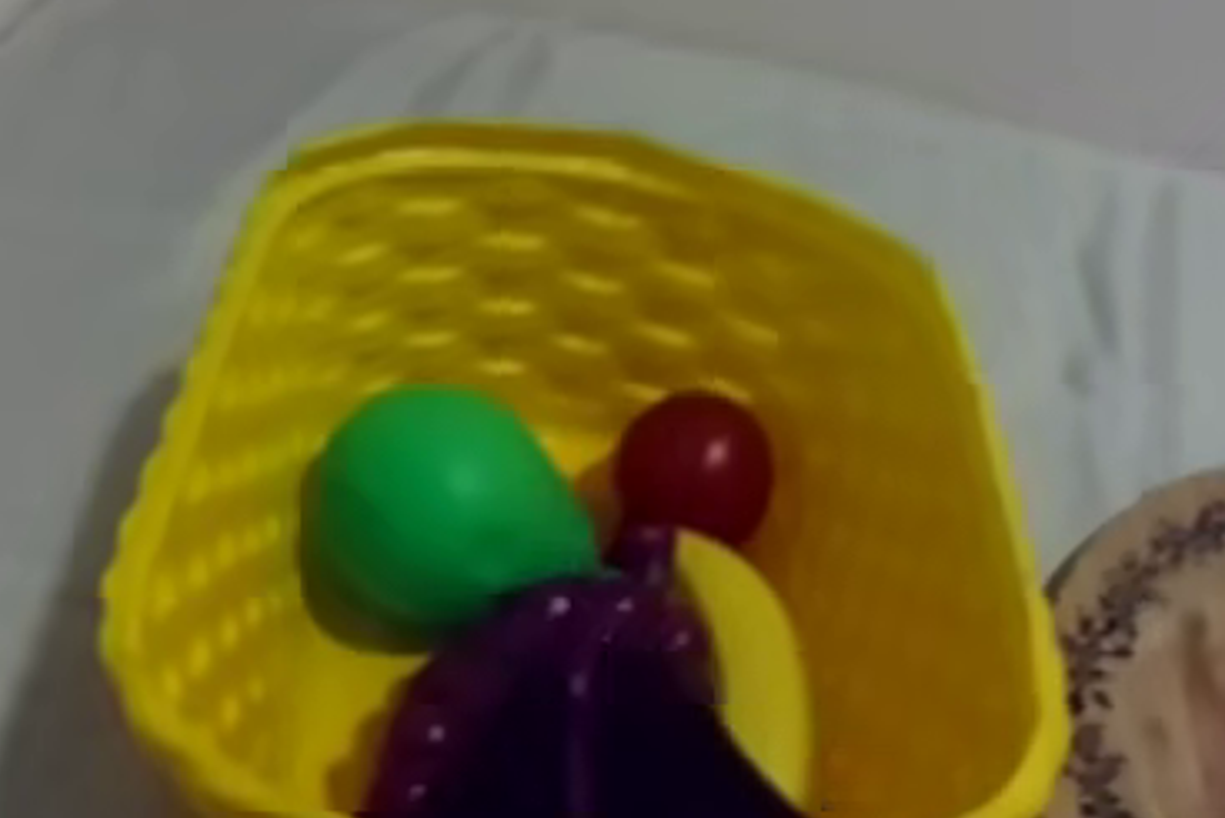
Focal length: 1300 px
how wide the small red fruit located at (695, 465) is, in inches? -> 1.9 in or so.
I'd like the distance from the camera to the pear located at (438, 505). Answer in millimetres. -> About 330 mm.
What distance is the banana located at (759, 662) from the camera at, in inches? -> 12.8 in or so.
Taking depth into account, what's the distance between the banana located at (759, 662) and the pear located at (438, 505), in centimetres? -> Looks like 9.2 cm.
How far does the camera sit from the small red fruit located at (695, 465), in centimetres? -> That's 37.8 cm.
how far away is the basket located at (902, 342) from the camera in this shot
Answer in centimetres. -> 34.3 cm from the camera.
